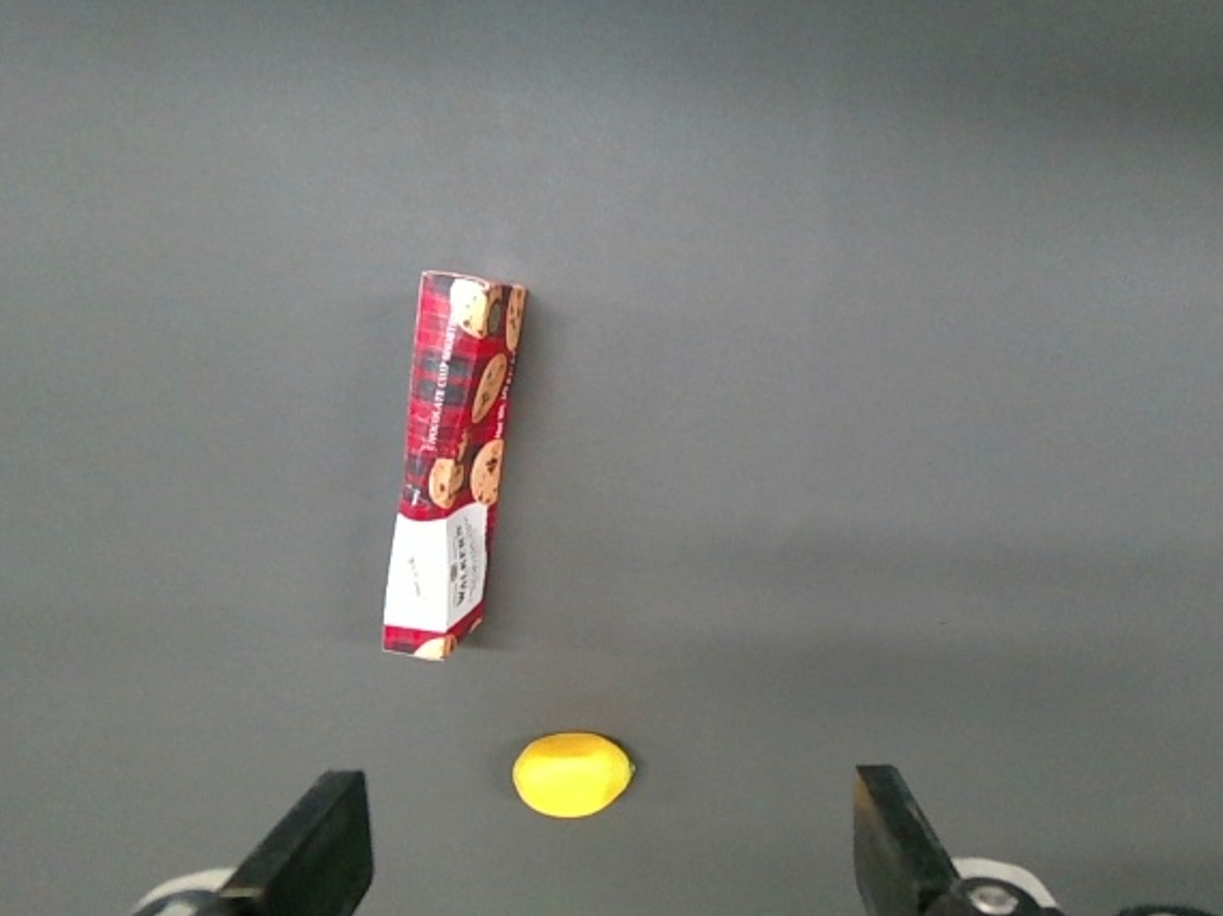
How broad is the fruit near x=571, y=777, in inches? 2.3 inches, roughly.
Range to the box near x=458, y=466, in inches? Estimated at 19.4 inches.
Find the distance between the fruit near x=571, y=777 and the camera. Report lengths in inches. The fruit near x=571, y=777 sits about 22.1 inches away.
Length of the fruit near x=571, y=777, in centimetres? close to 8.3 centimetres
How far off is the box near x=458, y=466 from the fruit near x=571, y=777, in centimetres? Around 22.7 centimetres, point to point.
